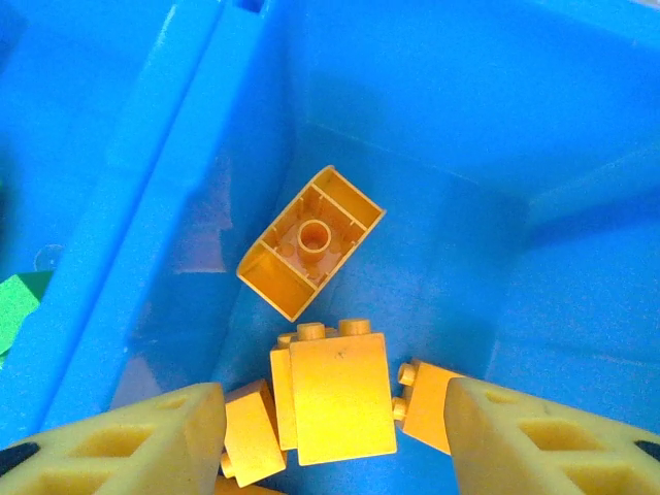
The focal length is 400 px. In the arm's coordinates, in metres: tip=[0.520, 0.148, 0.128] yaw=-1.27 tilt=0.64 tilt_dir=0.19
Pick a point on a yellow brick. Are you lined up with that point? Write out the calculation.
Yellow brick: at (420, 407)
Where the gripper would land if lowered vertically: (326, 381)
Offset right in the picture ≈ 0.042 m
Offset up in the picture ≈ -0.018 m
Picture right, in the arm's axes = (cos(yaw), sin(yaw)) = (cos(-1.27), sin(-1.27)) = (0.296, -0.955)
Picture up, in the arm's axes = (-sin(yaw), cos(yaw)) = (0.955, 0.296)
Move = offset right × picture right + offset up × picture up = 0.042 × (0.296, -0.955) + (-0.018) × (0.955, 0.296) = (-0.005, -0.045) m
Target = tip + move = (0.520, 0.148) + (-0.005, -0.045) = (0.515, 0.103) m
Distance to move = √((-0.005)² + (-0.045)²) = 0.045 m
Lined up (within 0.02 m)? 0.045 ≥ 0.02, so no
